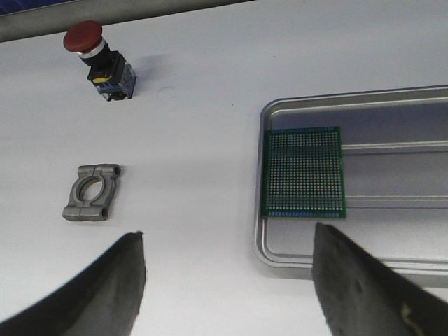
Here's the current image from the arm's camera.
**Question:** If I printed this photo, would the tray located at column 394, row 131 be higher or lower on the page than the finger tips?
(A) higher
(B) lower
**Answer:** (A) higher

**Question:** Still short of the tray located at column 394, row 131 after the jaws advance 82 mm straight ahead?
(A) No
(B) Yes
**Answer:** (B) Yes

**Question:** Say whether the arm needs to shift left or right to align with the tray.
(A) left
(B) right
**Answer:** (B) right

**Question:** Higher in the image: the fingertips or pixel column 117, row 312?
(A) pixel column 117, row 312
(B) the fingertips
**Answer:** (B) the fingertips

